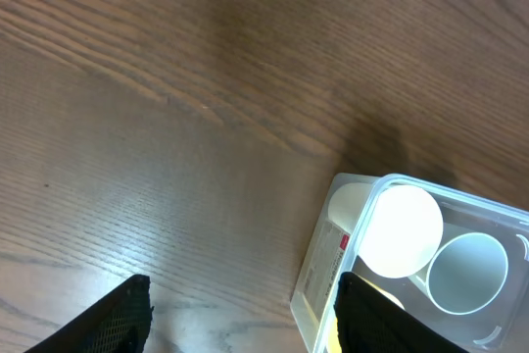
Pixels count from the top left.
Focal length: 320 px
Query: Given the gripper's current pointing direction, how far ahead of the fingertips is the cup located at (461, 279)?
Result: Roughly 15.7 cm ahead of the tips.
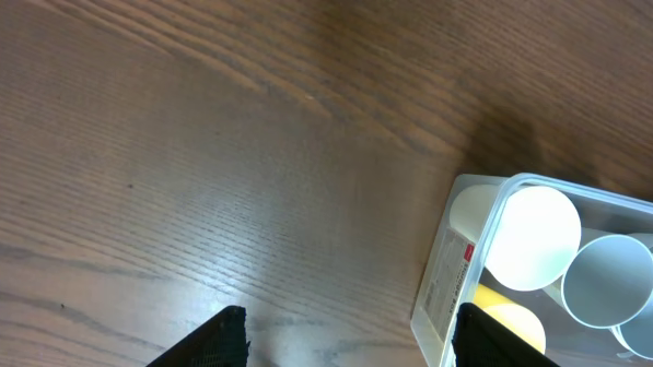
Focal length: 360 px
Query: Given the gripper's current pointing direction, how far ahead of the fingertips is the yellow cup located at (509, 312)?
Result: Roughly 13.2 cm ahead of the tips.
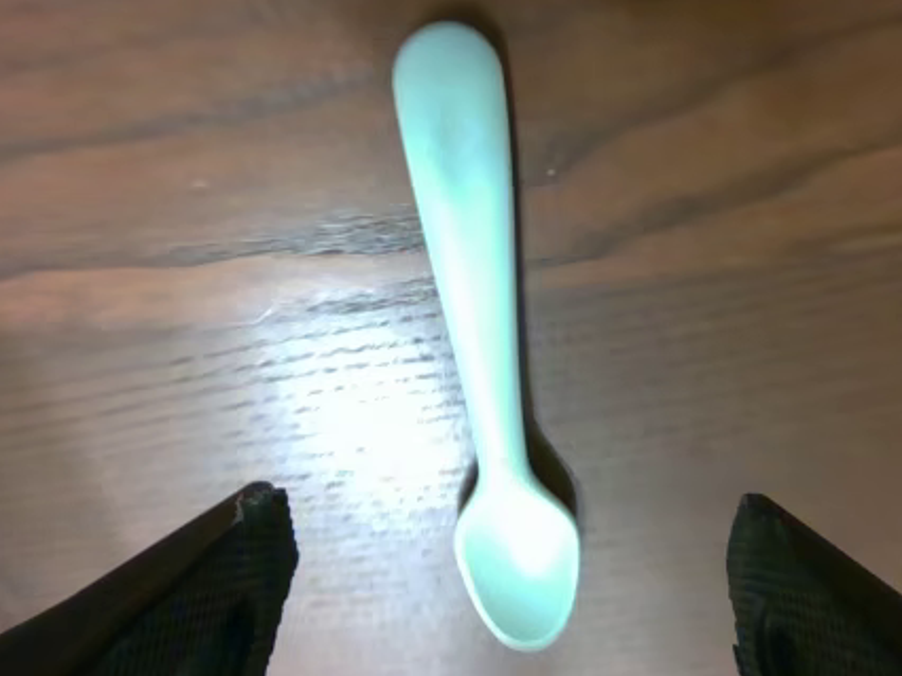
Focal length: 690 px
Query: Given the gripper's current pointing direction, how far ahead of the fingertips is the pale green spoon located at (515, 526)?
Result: Roughly 6.5 cm ahead of the tips.
